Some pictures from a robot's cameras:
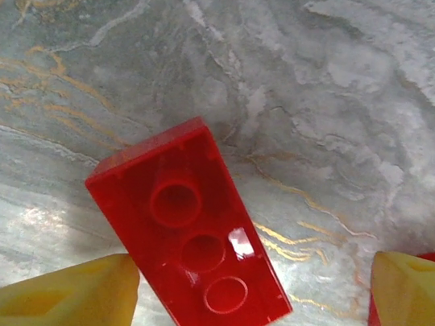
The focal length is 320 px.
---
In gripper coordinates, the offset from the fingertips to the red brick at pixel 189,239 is 0.017 m left, 0.014 m up and 0.003 m back.
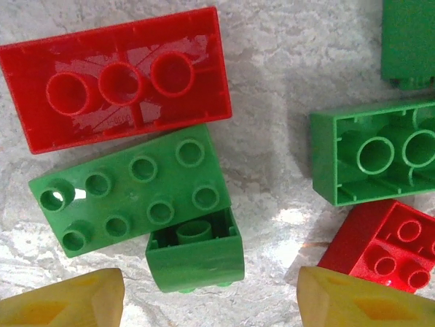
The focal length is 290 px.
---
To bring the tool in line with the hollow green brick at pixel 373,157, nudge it right.
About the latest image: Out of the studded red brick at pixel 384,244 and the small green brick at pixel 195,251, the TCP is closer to the small green brick.
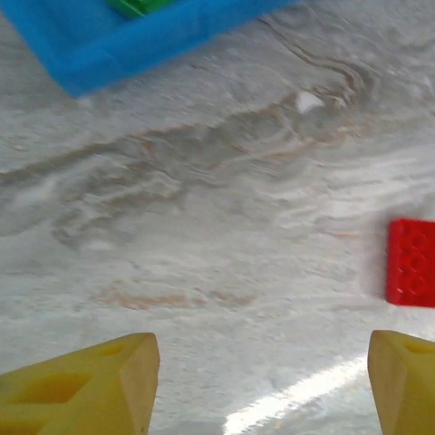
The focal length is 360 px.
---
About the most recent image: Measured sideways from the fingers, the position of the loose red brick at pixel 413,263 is 0.112 m right.
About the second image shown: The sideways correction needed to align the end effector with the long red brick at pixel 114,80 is 0.030 m left.
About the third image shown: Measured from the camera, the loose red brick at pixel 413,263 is 0.261 m away.
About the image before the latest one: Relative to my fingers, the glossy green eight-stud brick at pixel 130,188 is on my left.
